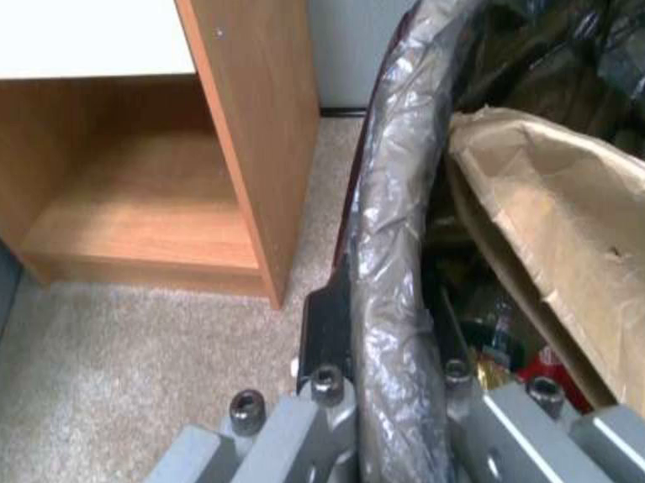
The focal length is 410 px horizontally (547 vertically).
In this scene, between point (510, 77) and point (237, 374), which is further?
point (237, 374)

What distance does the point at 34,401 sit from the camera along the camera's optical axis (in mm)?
555

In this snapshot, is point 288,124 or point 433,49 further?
point 288,124

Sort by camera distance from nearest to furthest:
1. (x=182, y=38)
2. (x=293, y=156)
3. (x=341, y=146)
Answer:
(x=182, y=38), (x=293, y=156), (x=341, y=146)

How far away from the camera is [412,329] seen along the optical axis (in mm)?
99

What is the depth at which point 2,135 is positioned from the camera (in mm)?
582

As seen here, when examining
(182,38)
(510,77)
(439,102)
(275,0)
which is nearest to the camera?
(439,102)

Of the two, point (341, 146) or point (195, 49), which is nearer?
point (195, 49)

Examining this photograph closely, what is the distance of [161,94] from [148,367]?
38.6 centimetres

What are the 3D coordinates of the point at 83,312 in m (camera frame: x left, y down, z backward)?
(0.361, 0.082, -0.622)

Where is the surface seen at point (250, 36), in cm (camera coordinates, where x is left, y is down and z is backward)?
(7.1, -15.2, -41.5)

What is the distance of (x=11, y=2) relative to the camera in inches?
12.33

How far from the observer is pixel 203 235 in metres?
0.577

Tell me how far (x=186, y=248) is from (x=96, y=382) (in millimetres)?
187

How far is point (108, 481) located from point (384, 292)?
528mm

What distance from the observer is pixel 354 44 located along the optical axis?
2.134 feet

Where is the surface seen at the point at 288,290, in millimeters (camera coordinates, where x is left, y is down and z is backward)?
(49, 54, -600)

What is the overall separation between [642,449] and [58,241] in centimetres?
69.4

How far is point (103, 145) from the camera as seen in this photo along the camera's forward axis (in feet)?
2.310

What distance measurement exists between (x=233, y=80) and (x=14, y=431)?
0.466 meters

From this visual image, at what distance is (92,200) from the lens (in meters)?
0.639

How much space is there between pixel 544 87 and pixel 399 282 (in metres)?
0.131

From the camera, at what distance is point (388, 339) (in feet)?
0.327
